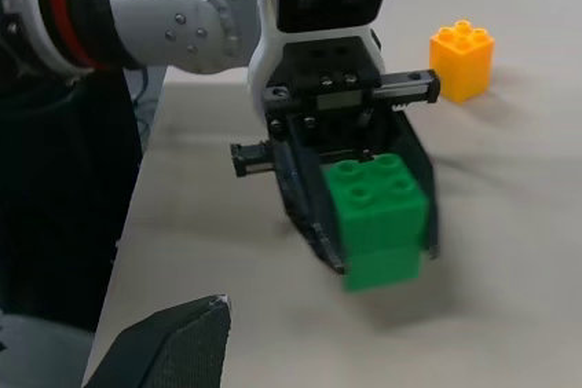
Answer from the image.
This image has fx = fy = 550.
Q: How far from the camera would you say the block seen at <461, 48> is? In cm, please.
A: 34.4 centimeters
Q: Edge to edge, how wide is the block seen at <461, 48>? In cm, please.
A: 4.1 centimeters
